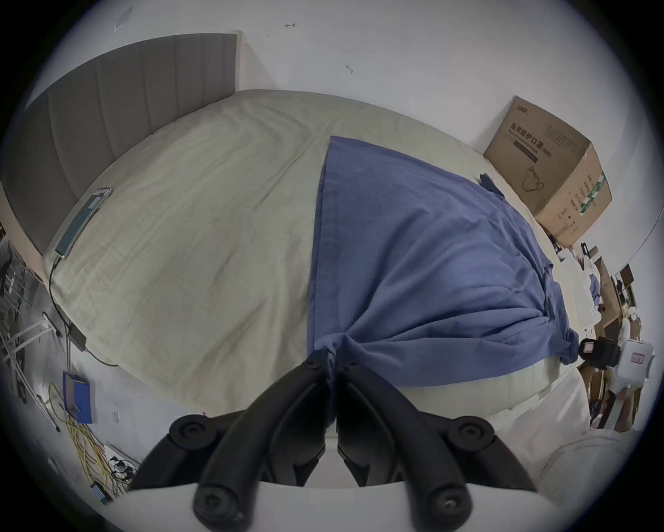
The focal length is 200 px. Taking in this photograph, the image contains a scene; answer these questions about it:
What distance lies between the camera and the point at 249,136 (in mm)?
324

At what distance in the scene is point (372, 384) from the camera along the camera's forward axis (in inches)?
2.73

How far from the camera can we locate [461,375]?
0.463ft

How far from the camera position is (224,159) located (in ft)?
0.877

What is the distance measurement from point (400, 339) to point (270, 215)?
186 millimetres

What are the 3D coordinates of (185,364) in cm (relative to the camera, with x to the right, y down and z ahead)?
(-11.7, 7.8, 11.6)

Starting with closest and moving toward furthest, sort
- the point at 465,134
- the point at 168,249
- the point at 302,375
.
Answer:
the point at 302,375 → the point at 168,249 → the point at 465,134

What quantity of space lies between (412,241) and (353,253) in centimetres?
8.4

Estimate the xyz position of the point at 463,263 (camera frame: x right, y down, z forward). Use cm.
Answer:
(17.8, -0.4, 23.0)

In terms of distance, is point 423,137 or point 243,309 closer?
point 243,309

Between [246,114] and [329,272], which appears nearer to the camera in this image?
[329,272]

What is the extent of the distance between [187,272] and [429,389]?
0.253m

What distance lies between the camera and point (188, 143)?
0.295 meters

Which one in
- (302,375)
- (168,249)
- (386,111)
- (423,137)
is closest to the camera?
(302,375)

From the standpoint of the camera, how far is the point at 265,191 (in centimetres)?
23.5

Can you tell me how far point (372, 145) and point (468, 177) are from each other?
1.054ft

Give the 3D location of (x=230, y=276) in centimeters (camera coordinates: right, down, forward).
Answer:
(-9.3, 0.9, 16.6)

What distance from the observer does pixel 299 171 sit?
0.273m

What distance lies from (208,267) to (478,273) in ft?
1.088

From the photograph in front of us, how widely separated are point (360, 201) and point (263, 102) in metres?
0.621

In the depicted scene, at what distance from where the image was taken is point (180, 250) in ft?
0.550

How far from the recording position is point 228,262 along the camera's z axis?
0.173 meters

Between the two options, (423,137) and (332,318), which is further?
(423,137)
